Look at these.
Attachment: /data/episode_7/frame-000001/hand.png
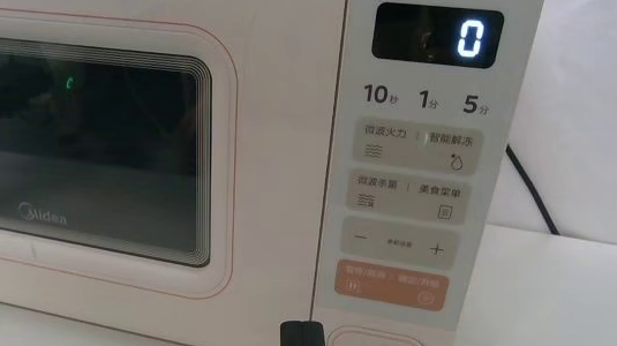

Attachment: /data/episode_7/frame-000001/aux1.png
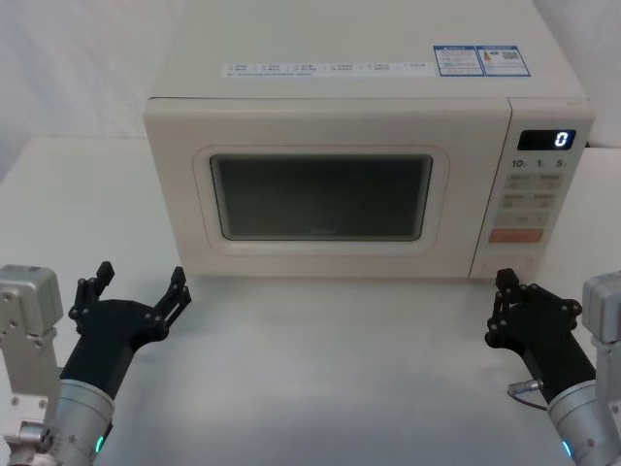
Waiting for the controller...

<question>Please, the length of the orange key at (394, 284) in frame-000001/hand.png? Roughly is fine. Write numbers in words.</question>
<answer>two inches</answer>
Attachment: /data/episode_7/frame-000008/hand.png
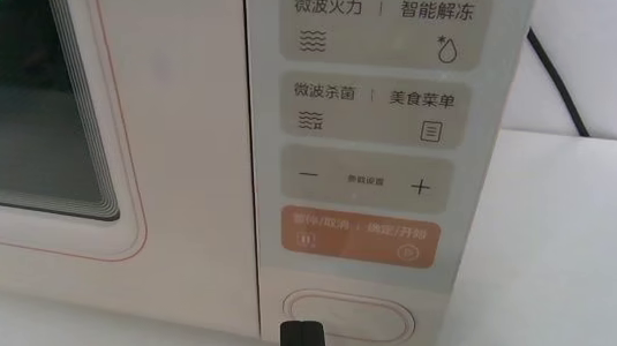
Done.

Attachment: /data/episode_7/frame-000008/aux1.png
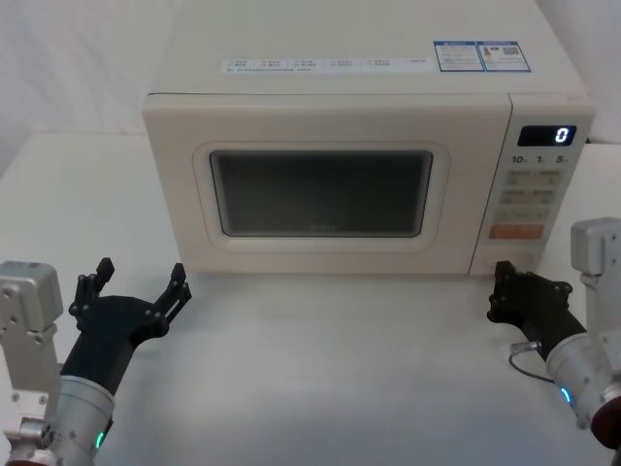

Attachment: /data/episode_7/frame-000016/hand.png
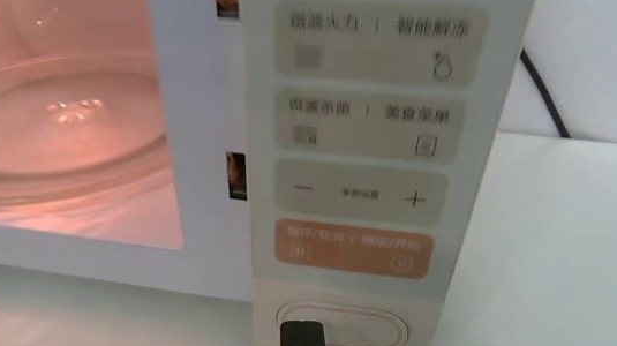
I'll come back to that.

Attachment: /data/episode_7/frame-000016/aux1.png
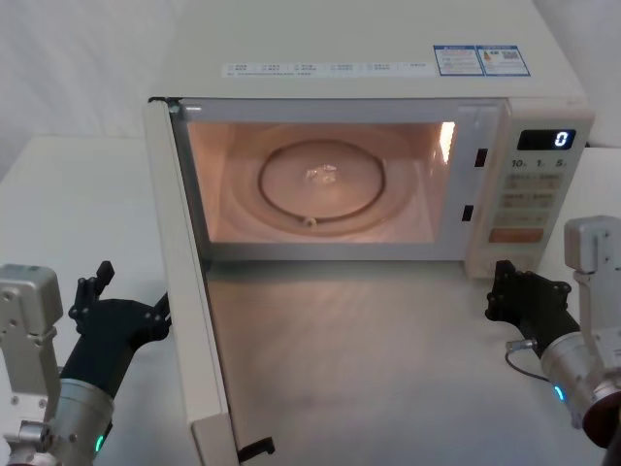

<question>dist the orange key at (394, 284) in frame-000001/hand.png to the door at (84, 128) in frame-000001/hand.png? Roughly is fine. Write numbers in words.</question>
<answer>seven inches</answer>
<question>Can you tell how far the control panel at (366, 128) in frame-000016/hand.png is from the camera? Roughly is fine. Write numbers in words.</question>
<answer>six inches</answer>
